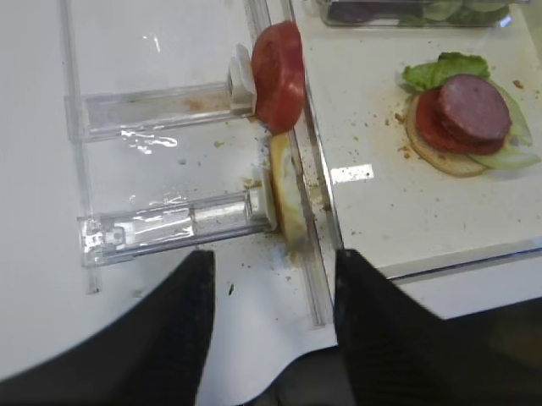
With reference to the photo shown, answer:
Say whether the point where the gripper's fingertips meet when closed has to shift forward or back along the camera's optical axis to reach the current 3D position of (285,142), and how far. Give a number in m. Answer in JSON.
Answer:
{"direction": "forward", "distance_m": 0.158}

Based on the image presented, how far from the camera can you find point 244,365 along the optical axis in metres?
0.322

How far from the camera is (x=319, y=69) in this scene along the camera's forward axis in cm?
38.2

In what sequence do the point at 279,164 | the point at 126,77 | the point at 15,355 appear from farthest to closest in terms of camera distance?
the point at 126,77 → the point at 15,355 → the point at 279,164

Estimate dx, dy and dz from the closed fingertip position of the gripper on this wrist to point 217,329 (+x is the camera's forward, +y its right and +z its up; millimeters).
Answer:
(204, -44, -86)

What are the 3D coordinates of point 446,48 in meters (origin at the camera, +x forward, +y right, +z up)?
(0.401, 0.168, 0.130)

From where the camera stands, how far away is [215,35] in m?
0.381

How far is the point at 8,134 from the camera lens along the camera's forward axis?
13.41 inches

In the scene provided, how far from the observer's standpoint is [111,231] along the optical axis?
332mm

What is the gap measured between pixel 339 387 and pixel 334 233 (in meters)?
0.120

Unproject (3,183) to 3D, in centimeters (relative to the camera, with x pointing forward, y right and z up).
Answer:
(33.1, -21.2, 0.0)

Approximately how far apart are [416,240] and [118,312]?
0.816 feet

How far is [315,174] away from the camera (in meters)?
0.360

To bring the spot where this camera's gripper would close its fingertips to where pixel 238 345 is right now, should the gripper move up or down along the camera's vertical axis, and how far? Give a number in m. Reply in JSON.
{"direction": "down", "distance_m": 0.098}

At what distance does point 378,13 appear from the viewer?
394mm

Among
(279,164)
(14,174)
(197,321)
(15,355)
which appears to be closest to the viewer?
(197,321)

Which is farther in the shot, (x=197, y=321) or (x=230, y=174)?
(x=230, y=174)

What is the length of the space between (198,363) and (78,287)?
0.847ft

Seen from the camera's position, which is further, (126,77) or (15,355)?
(126,77)

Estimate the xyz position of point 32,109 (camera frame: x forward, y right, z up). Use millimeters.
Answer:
(347, -198, 62)

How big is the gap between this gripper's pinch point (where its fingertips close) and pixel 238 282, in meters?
0.221

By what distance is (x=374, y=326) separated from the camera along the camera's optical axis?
0.268 ft

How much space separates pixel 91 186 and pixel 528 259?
14.76 inches

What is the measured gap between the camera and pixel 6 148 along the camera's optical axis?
33.8 cm

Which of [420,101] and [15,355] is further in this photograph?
[420,101]

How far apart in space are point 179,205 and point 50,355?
0.144 metres

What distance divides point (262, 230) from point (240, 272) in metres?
0.039
